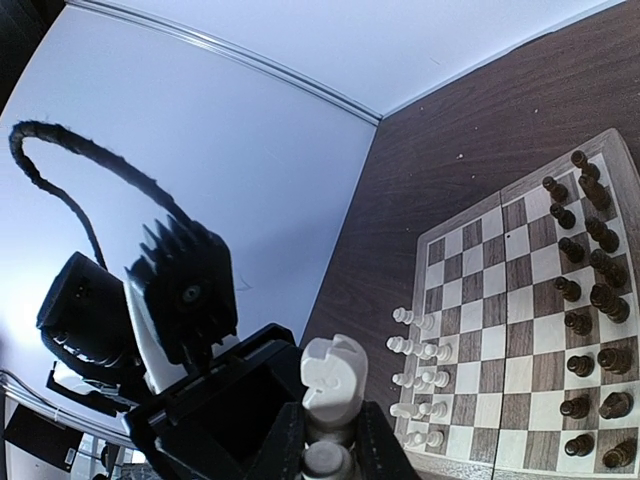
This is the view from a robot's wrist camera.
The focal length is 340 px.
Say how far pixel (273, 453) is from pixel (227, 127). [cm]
78.3 centimetres.
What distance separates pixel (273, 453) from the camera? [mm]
65 millimetres.
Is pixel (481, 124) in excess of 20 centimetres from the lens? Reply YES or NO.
YES.
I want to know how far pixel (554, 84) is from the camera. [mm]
315 millimetres.
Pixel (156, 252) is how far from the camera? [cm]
9.8 centimetres.
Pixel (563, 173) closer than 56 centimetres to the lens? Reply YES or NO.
YES.
